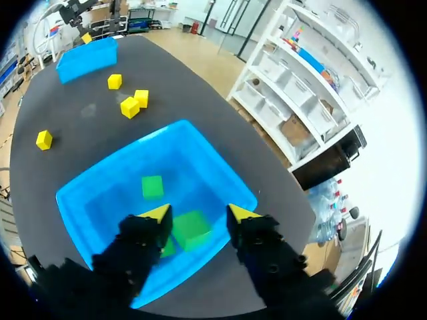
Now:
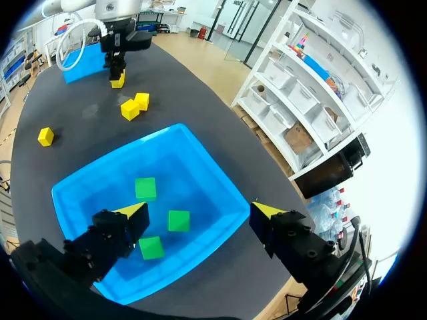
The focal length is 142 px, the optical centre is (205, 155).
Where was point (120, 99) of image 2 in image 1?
[119, 97]
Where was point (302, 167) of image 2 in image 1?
[299, 158]
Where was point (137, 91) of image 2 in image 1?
[135, 88]
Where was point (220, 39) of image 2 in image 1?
[213, 33]
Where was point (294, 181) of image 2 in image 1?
[292, 172]
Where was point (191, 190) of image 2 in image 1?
[197, 186]
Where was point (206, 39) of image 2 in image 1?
[199, 33]
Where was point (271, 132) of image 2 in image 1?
[267, 124]
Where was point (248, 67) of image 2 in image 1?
[242, 61]
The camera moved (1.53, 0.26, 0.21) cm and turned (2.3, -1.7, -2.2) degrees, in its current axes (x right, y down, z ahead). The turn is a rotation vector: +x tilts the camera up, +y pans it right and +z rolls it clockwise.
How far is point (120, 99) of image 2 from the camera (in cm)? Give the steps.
In image 1: (119, 97)
Lens distortion: too large to triangulate
Depth by eye ≈ 29.0 cm
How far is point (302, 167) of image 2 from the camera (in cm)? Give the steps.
In image 1: (299, 158)
Lens distortion: too large to triangulate
Depth by eye ≈ 128.3 cm
